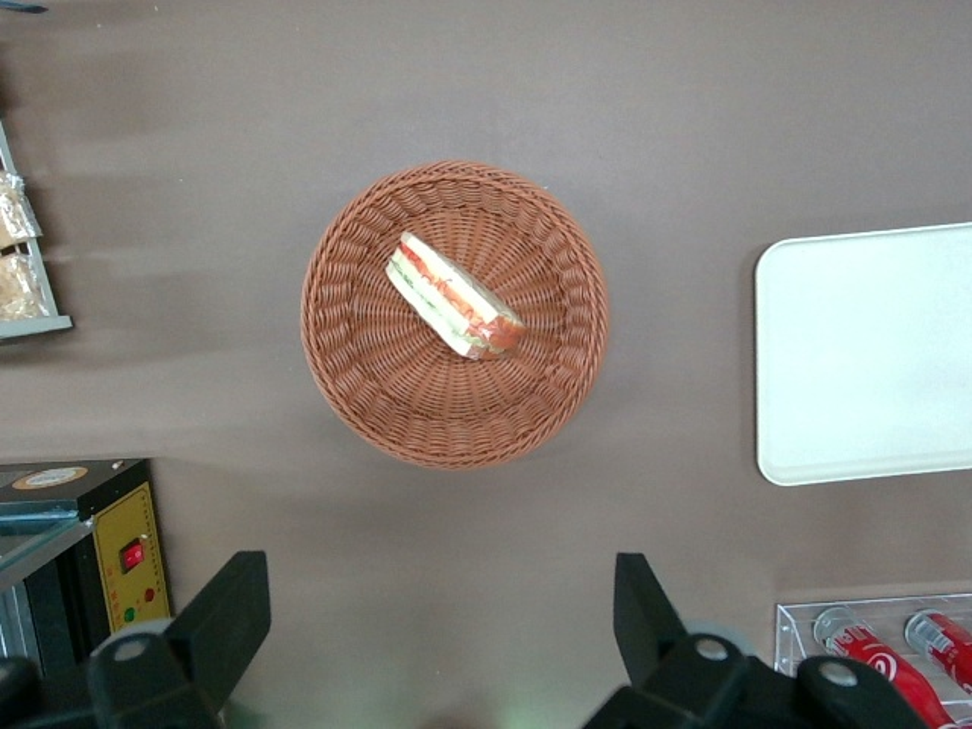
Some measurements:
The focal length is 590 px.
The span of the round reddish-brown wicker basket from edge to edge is 29 cm.
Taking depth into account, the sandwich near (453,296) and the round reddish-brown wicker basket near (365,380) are 16 cm apart.
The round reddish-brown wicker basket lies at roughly 61 cm from the camera.
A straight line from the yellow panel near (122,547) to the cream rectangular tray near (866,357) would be 80 cm long.
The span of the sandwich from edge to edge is 5 cm.
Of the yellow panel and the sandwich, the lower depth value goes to the sandwich.
